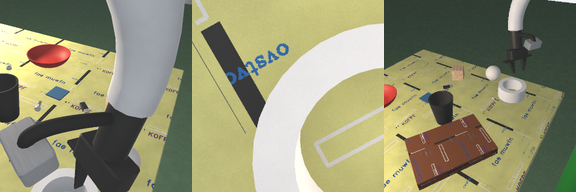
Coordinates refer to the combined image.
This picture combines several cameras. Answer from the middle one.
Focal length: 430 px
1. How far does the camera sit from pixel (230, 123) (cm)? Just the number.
21.9
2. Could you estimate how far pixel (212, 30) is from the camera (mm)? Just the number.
215
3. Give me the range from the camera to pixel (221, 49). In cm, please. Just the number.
21.6
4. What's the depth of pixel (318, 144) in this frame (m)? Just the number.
0.217
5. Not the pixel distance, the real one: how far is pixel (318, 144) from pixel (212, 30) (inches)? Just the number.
3.0
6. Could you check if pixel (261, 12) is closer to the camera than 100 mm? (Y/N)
N.
